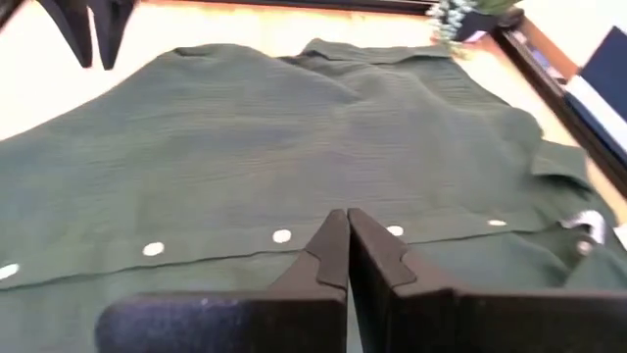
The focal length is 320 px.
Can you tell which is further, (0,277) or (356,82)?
(356,82)

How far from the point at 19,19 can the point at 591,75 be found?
0.726 metres

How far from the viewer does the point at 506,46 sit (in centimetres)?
50.5

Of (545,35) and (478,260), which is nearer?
(478,260)

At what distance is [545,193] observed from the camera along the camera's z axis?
317 millimetres

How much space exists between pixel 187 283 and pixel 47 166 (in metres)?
0.166

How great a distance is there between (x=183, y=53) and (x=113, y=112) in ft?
0.326

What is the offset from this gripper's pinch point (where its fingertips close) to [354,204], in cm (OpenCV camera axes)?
(2.5, 0.5, 17.7)

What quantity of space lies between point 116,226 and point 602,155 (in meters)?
0.534

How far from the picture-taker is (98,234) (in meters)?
0.247

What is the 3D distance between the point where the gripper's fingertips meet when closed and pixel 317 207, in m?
0.173

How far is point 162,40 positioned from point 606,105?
55.6cm

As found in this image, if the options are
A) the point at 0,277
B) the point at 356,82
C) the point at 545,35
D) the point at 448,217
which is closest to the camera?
the point at 0,277

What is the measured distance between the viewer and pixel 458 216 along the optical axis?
0.290 metres

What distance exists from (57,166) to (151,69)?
13.3 centimetres

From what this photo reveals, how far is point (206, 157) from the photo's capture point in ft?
0.994

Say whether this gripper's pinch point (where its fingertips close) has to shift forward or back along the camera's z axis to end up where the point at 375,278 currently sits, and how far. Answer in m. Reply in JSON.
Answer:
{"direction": "back", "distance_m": 0.039}

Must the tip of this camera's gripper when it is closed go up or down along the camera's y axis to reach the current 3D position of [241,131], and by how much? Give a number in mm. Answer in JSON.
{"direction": "up", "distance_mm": 64}

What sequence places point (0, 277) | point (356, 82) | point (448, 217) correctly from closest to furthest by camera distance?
point (0, 277) → point (448, 217) → point (356, 82)

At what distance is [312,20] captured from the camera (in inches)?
18.87

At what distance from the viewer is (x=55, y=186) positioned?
0.261 metres

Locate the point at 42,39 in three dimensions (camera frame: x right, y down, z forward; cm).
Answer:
(-33.0, -16.8, 38.2)

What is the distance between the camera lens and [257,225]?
0.270 m

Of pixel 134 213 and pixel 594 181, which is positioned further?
pixel 594 181

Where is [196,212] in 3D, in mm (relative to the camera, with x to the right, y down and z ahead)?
(-101, 30, 271)

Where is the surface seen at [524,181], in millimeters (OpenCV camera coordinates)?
(215, 4, 322)

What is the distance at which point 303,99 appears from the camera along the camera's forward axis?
0.347 m
